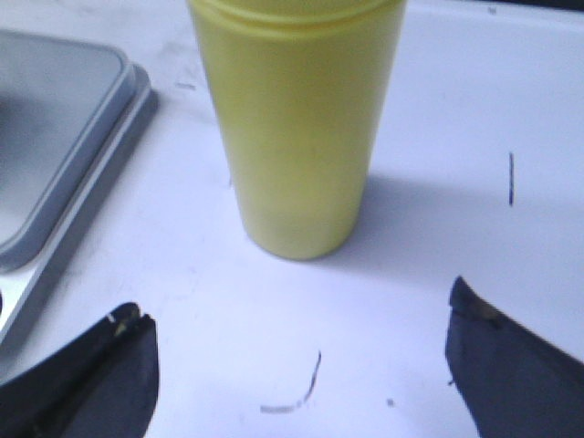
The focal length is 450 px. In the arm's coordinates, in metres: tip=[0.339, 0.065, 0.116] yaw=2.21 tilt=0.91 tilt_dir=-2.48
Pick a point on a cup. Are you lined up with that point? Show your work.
Cup: at (297, 68)
Where the gripper would land if it went straight down: (307, 395)
Error right in the image ≈ 0.002 m
Error up in the image ≈ 0.056 m
Image right, in the arm's axes = (cos(yaw), sin(yaw)) = (cos(2.21), sin(2.21)) = (-0.597, 0.803)
Image up, in the arm's axes = (-sin(yaw), cos(yaw)) = (-0.803, -0.597)
Move = error right * image right + error up * image up = 0.002 * (-0.597, 0.803) + 0.056 * (-0.803, -0.597) = (-0.046, -0.032) m
New position = tip + move = (0.339, 0.065) + (-0.046, -0.032) = (0.293, 0.033) m
Length of the move = sqrt((-0.046)^2 + (-0.032)^2) = 0.056 m
Lined up (within 0.02 m)? 0.056 >= 0.02, so no
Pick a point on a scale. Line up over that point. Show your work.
Scale: at (78, 105)
Where the gripper would land if it went straight down: (307, 395)
Error right in the image ≈ -0.118 m
Error up in the image ≈ 0.141 m
Image right, in the arm's axes = (cos(yaw), sin(yaw)) = (cos(2.21), sin(2.21)) = (-0.597, 0.803)
Image up, in the arm's axes = (-sin(yaw), cos(yaw)) = (-0.803, -0.597)
Move = error right * image right + error up * image up = -0.118 * (-0.597, 0.803) + 0.141 * (-0.803, -0.597) = (-0.043, -0.179) m
New position = tip + move = (0.339, 0.065) + (-0.043, -0.179) = (0.296, -0.114) m
Length of the move = sqrt((-0.043)^2 + (-0.179)^2) = 0.184 m
Lined up before moving (within 0.02 m)? 0.184 >= 0.02, so no
